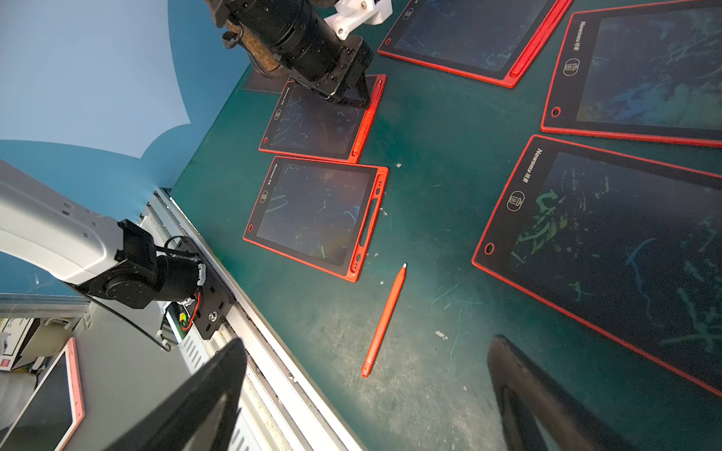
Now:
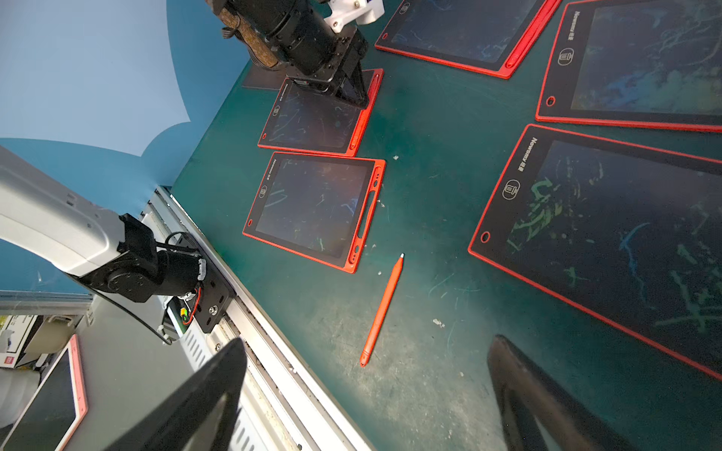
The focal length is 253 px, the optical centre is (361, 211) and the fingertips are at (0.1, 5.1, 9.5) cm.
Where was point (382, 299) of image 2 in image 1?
[384, 309]
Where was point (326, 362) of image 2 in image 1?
[327, 372]
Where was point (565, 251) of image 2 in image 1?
[570, 265]
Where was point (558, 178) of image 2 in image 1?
[563, 191]
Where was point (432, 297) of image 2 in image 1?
[435, 308]
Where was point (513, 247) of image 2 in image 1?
[518, 260]
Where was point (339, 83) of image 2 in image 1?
[341, 95]
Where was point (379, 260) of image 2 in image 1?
[382, 269]
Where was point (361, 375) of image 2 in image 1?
[363, 386]
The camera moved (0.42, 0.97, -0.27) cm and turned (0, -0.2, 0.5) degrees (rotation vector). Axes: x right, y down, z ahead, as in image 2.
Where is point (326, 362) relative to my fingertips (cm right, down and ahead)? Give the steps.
In image 1: (327, 372)
Lens distortion: small
Without the rotation = (327, 372) rotated by (0, 0.2, -0.5) degrees = (329, 372)
Disparity in y = 372 - 362 = 10 px
Pixels from centre = 372 - 211 = 161 px
Depth = (focal length * move down - pixels from centre * move ahead) / disparity = (253 * 0.97 - 161 * (-0.27)) / 10 = (245.41 - (-43.47)) / 10 = 288.88 / 10 = 28.9 cm
Right of the camera ≈ -3.9 cm
Down from the camera ≈ 16.2 cm
From the fingertips = (right, down, depth) - fingertips = (-3.9, 16.2, 28.9) - (0.1, 5.1, 9.5) = (-4.0, 11.1, 19.4) cm
Between the fingers? no
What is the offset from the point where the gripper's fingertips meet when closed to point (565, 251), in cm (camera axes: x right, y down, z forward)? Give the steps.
In image 1: (570, 265)
Lens distortion: small
Without the rotation = (570, 265) rotated by (0, 0.2, -0.5) degrees = (572, 263)
Disparity in y = 263 - 251 = 12 px
Pixels from centre = 263 - 211 = 52 px
Depth = (focal length * move down - pixels from centre * move ahead) / disparity = (253 * 0.97 - 52 * (-0.27)) / 12 = (245.41 - (-14.04)) / 12 = 259.45 / 12 = 21.6 cm
Right of the camera = (x - centre x) * depth / focal length = (565 - 361) * 21.6 / 253 = 17.4 cm
Down from the camera = (y - centre y) * depth / focal length = (251 - 211) * 21.6 / 253 = 3.4 cm
From the fingertips = (right, down, depth) - fingertips = (17.4, 3.4, 21.6) - (0.1, 5.1, 9.5) = (17.3, -1.7, 12.1) cm
Between the fingers? no
